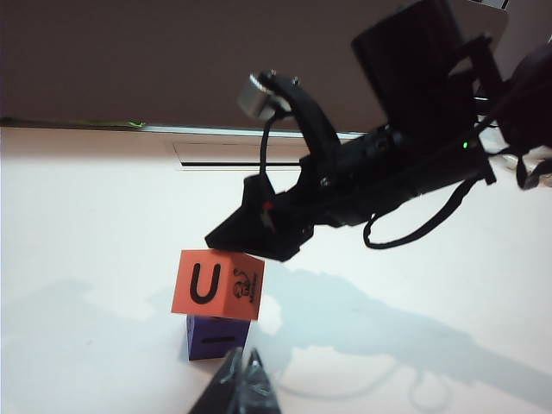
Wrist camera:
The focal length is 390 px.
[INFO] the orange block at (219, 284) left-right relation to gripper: left
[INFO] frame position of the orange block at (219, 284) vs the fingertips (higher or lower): higher
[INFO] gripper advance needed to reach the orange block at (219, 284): 0.19 meters
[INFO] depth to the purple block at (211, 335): 0.36 meters
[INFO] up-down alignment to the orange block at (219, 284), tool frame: 0.13 meters down
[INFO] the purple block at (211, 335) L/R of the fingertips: left
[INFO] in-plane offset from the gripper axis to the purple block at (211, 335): 0.06 meters left and 0.20 meters down
